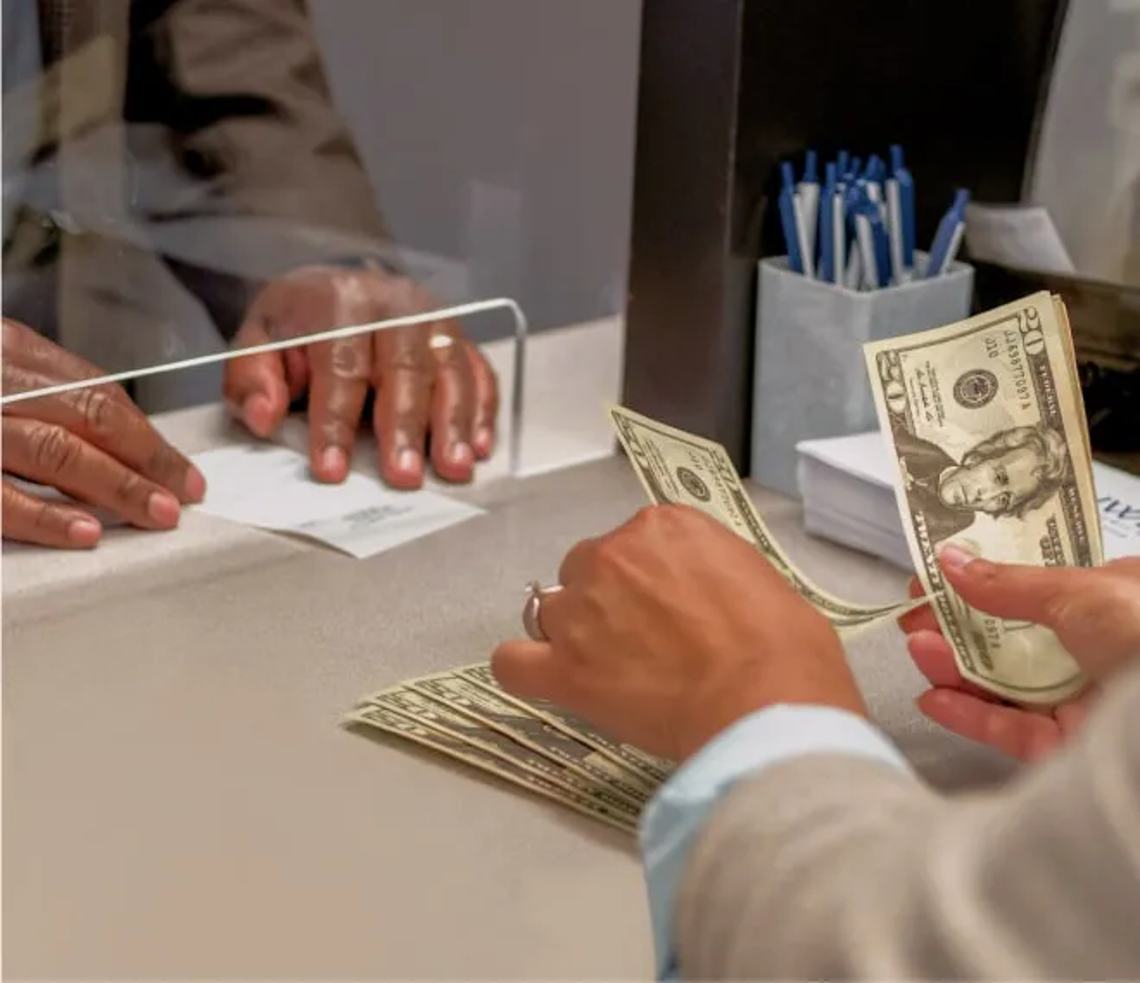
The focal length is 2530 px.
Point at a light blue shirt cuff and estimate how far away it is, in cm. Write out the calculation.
Pixel: (717, 781)
Edge pixels: (648, 875), (835, 709)
Apparent size = sqrt((835 - 648)**2 + (875 - 709)**2) = 250 px
True size ~ 7.1 cm
Depth = focal length * true size / apparent size = 2530 * 7.1 / 250 = 71.9 cm
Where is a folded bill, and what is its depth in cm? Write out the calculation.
Pixel: (994, 475)
Edge pixels: (976, 317), (1021, 700)
Apparent size = sqrt((1021 - 976)**2 + (700 - 317)**2) = 386 px
True size ~ 14.6 cm
Depth = focal length * true size / apparent size = 2530 * 14.6 / 386 = 95.7 cm
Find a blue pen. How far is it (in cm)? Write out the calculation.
Pixel: (900, 216)
Edge pixels: (897, 144), (904, 282)
Apparent size = sqrt((904 - 897)**2 + (282 - 144)**2) = 138 px
True size ~ 6.2 cm
Depth = focal length * true size / apparent size = 2530 * 6.2 / 138 = 113.7 cm
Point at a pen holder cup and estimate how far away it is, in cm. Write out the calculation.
Pixel: (829, 356)
Edge pixels: (750, 472), (924, 258)
Apparent size = sqrt((924 - 750)**2 + (472 - 258)**2) = 276 px
True size ~ 12.2 cm
Depth = focal length * true size / apparent size = 2530 * 12.2 / 276 = 111.8 cm
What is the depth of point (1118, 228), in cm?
120.4
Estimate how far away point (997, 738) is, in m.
0.88
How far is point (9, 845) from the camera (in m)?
0.82
